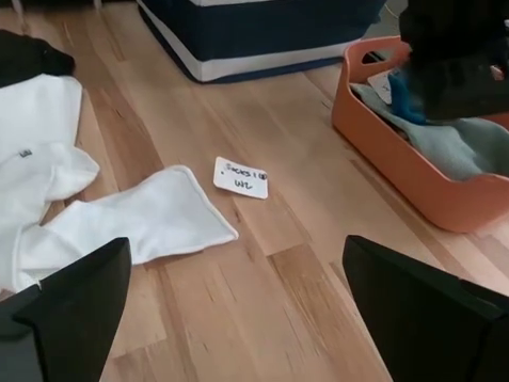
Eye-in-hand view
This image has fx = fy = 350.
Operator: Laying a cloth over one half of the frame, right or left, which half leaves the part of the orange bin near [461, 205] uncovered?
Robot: left
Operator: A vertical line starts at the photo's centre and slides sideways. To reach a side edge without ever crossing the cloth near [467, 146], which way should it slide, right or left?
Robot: left
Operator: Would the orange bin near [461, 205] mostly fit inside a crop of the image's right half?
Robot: yes
